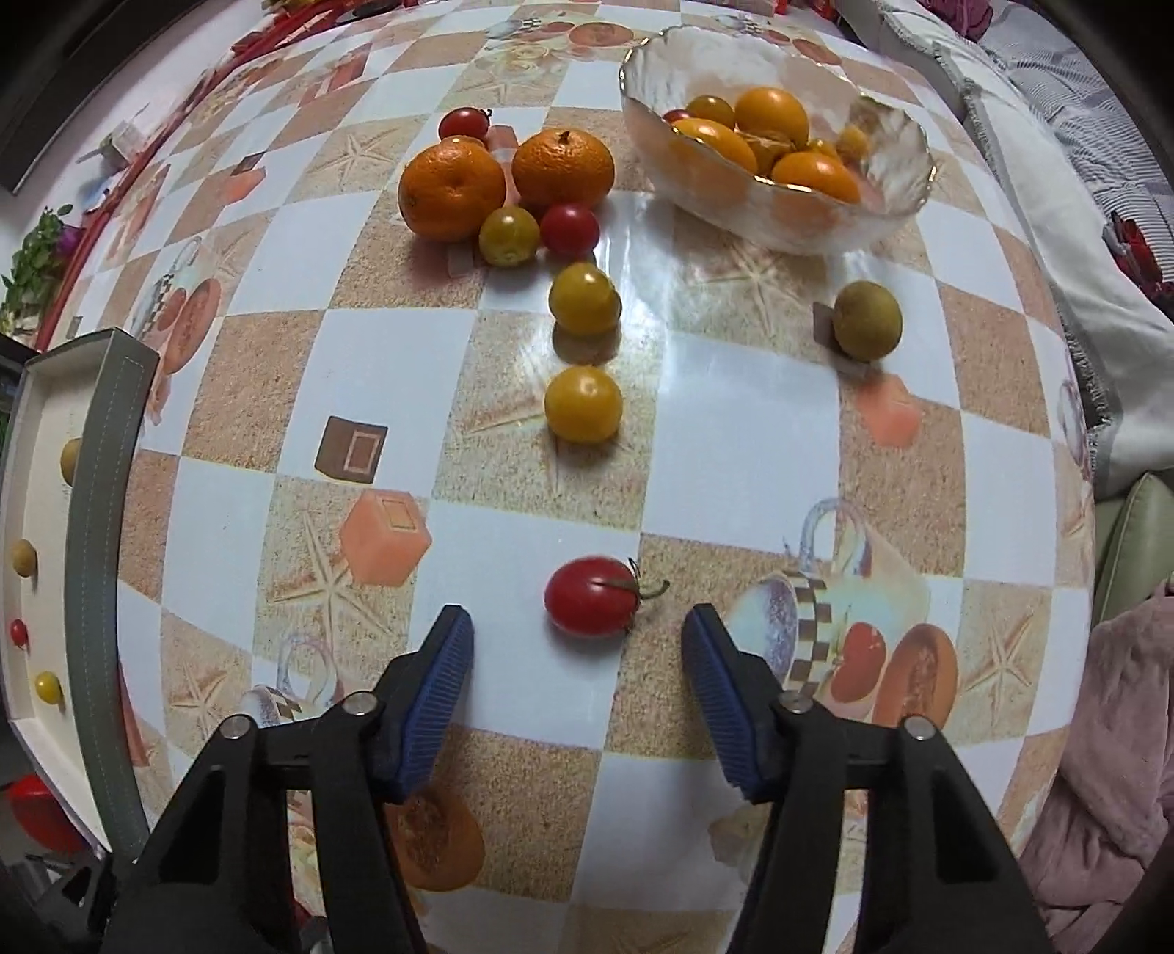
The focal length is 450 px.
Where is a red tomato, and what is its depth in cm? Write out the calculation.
Location: (593, 594)
Edge pixels: (562, 628), (630, 562)
Apparent size = √((630 - 562)² + (628 - 562)²) = 95 px
Actual size ≈ 2.4 cm
Distance = focal length · actual size / apparent size = 450 · 2.4 / 95 = 11.4 cm
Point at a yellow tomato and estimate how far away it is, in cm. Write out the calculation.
Location: (585, 402)
Edge pixels: (544, 405), (621, 405)
Apparent size = 621 - 544 = 77 px
Actual size ≈ 2.0 cm
Distance = focal length · actual size / apparent size = 450 · 2.0 / 77 = 11.7 cm
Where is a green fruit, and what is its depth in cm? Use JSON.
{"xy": [866, 323], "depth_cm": 11.4}
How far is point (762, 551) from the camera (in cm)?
12.4
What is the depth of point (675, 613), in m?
0.12
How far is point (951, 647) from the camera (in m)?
0.11
